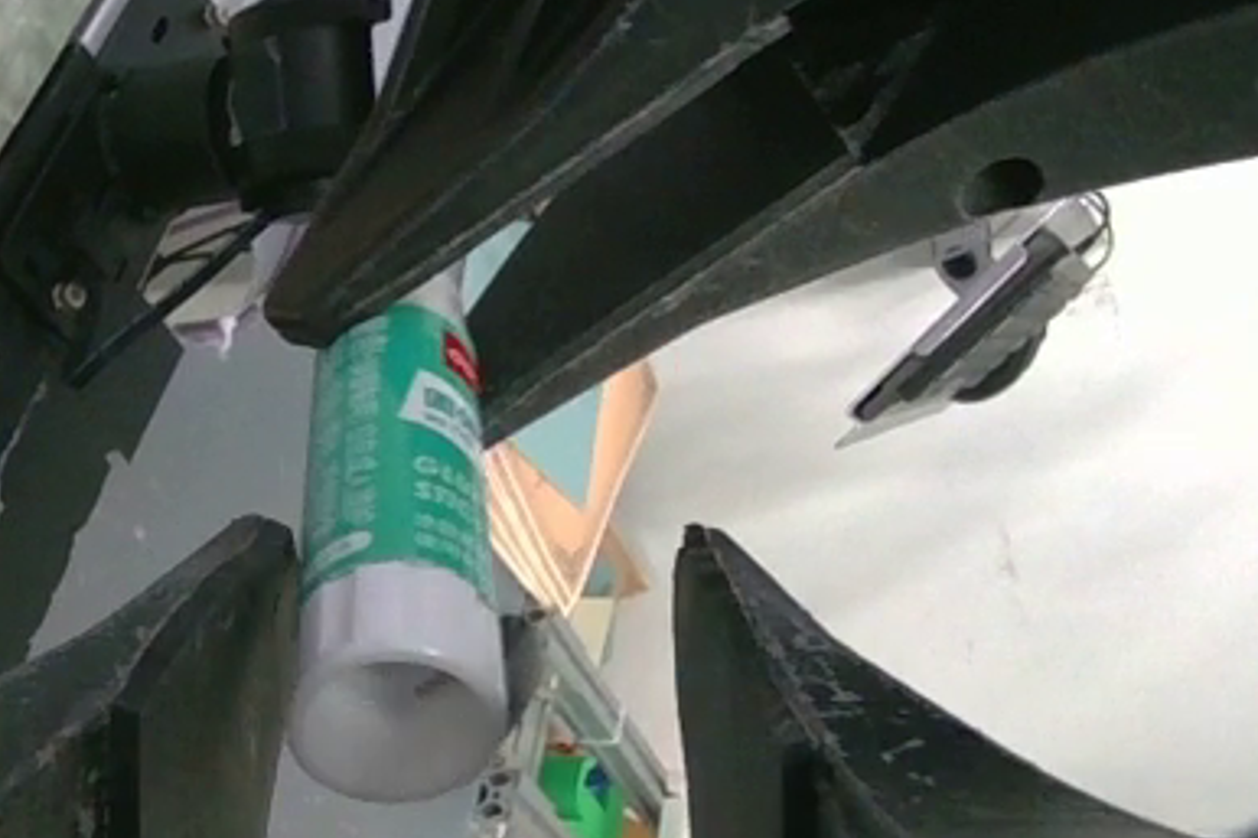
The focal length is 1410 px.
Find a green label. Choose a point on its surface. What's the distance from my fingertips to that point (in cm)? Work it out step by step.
Where the fingertips would meet: pixel (483, 546), depth ≈ 14.9 cm
Green label: pixel (395, 484), depth ≈ 13.7 cm
Forward = object depth - fingertip depth = 13.7 - 14.9 = -1.2 cm
Right of the fingertips ≈ -0.8 cm
Down from the fingertips ≈ -0.7 cm
Total distance = √(forward² + right² + down²) = √((-1.2)² + (-0.8)² + (-0.7)²) = 1.6 cm
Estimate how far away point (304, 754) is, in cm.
12.2
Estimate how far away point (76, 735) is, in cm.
8.7
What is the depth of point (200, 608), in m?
0.113
